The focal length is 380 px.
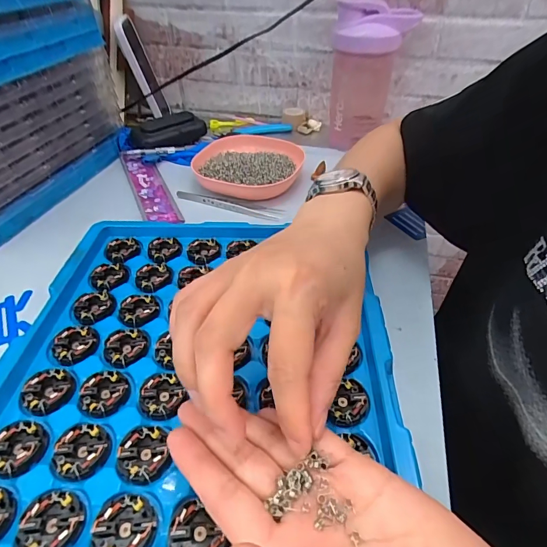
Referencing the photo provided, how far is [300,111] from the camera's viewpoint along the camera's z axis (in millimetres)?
606

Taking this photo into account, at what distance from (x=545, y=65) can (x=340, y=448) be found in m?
0.25

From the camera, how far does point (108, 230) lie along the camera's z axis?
380 millimetres

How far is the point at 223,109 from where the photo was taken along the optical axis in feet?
2.16

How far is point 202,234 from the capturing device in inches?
14.92

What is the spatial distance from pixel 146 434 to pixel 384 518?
0.14 m

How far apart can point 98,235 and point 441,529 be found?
353mm

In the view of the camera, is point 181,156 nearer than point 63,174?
No

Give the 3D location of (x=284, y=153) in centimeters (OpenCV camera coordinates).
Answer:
(1.6, -16.4, 51.3)

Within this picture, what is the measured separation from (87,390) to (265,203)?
273mm

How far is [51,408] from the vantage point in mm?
248

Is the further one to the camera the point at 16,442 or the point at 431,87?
the point at 431,87

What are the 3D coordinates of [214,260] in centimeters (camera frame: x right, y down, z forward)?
(-5.6, -1.2, 35.6)

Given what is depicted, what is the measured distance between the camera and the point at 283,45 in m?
0.57

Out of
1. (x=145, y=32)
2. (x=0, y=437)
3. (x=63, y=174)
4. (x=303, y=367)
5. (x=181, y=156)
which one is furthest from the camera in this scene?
(x=145, y=32)

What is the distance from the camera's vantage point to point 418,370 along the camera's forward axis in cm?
28.3

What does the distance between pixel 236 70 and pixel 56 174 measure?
12.97 inches

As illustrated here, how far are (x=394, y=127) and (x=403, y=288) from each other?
15.5 centimetres

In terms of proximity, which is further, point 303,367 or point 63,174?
point 63,174

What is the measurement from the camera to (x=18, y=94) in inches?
15.33

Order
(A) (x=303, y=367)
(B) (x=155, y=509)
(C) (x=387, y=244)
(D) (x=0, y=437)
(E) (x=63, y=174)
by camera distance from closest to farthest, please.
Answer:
(A) (x=303, y=367), (B) (x=155, y=509), (D) (x=0, y=437), (C) (x=387, y=244), (E) (x=63, y=174)

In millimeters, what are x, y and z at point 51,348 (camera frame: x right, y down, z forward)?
(-166, 56, 280)

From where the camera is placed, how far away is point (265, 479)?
177mm
